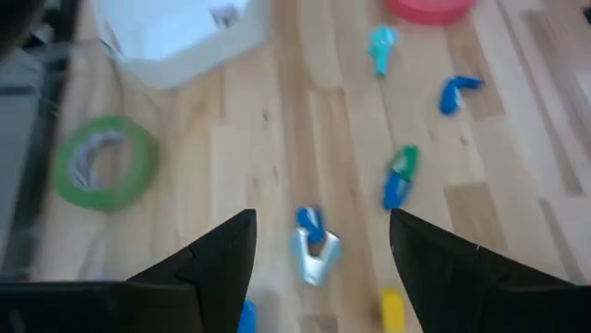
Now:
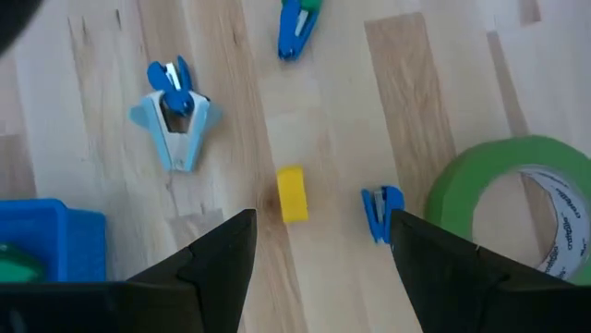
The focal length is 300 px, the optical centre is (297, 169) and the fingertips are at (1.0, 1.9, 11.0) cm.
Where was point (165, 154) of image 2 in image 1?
[302, 270]
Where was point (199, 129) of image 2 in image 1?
[329, 258]
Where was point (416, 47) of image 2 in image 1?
[484, 207]
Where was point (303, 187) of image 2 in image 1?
[402, 306]
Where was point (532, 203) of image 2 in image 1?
out of view
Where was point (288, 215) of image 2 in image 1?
[390, 327]
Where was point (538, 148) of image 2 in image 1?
out of view
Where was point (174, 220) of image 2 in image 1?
[303, 320]
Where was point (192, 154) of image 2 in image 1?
[323, 274]
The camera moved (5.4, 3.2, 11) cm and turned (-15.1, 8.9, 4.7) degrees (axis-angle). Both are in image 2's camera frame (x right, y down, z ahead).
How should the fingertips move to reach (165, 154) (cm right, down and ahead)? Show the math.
In image 1: (302, 270)
Lens distortion: small
With the camera's turn undone = (302, 270) rotated by (15.1, -8.9, -4.7) degrees = (261, 189)
Parallax in x = 261 − 165 = 96 px
Pixels from centre = 261 − 297 = -36 px
Depth = (focal length × move right − pixels from centre × move ahead) / parallax = (300 × 5.4 − (-36) × 11) / 96 = (1620 − (-396)) / 96 = 2016 / 96 = 21.0 cm
Right of the camera = (x − centre x) × depth / focal length = (165 − 297) × 21.0 / 300 = -9.2 cm
Down from the camera = (y − centre y) × depth / focal length = (154 − 169) × 21.0 / 300 = -1.1 cm
Offset = (right, down, depth) − fingertips = (-9.2, -1.1, 21.0) − (1.0, 1.9, 11.0) = (-10.2, -3.0, 10.0) cm
Is that point where the fingertips would close? no
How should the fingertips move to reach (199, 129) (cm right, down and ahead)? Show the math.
In image 1: (329, 258)
Lens distortion: small
With the camera's turn undone = (329, 258) rotated by (15.1, -8.9, -4.7) degrees = (285, 175)
Parallax in x = 285 − 199 = 86 px
Pixels from centre = 285 − 297 = -12 px
Depth = (focal length × move right − pixels from centre × move ahead) / parallax = (300 × 5.4 − (-12) × 11) / 86 = (1620 − (-132)) / 86 = 1752 / 86 = 20.4 cm
Right of the camera = (x − centre x) × depth / focal length = (199 − 297) × 20.4 / 300 = -6.7 cm
Down from the camera = (y − centre y) × depth / focal length = (129 − 169) × 20.4 / 300 = -2.7 cm
Offset = (right, down, depth) − fingertips = (-6.7, -2.7, 20.4) − (1.0, 1.9, 11.0) = (-7.7, -4.6, 9.4) cm
Is that point where the fingertips would close? no
